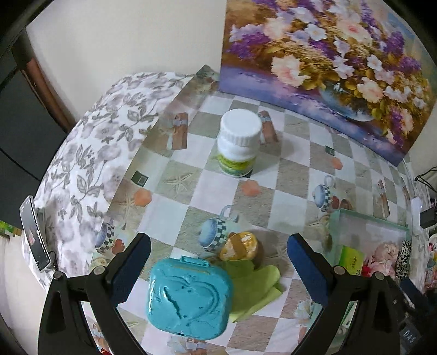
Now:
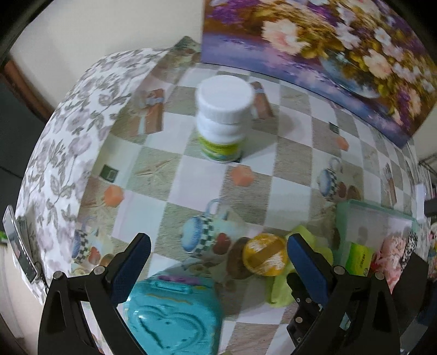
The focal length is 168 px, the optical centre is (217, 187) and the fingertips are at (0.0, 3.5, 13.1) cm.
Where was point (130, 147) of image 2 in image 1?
[159, 159]
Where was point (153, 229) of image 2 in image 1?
[176, 227]
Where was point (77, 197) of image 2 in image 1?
[105, 196]
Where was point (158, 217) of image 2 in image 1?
[180, 217]
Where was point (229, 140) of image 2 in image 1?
[242, 158]
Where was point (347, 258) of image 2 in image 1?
[339, 260]
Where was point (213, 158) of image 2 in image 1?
[228, 172]
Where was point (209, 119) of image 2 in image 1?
[228, 141]
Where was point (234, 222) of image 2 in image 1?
[242, 225]
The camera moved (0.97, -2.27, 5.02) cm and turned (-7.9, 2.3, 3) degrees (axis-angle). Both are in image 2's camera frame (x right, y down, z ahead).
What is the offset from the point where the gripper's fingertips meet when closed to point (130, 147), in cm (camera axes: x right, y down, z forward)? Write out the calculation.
Same point in image 1: (159, 159)
Lens distortion: too large to triangulate
Depth by eye ≈ 21.2 cm
Right of the camera ≈ -12.4 cm
Down from the camera ≈ -5.7 cm
From the fingertips = (right, down, depth) - fingertips = (-12.4, -5.7, 21.2) - (0.0, 3.5, 13.1) = (-12.4, -9.2, 8.1) cm
Between the fingers? no
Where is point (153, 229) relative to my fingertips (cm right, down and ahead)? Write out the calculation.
Same point in image 1: (176, 227)
Lens distortion: too large to triangulate
Depth by eye ≈ 19.1 cm
Right of the camera ≈ -7.8 cm
Down from the camera ≈ 5.1 cm
From the fingertips = (right, down, depth) - fingertips = (-7.8, 5.1, 19.1) - (0.0, 3.5, 13.1) = (-7.8, 1.6, 6.0) cm
Between the fingers? no
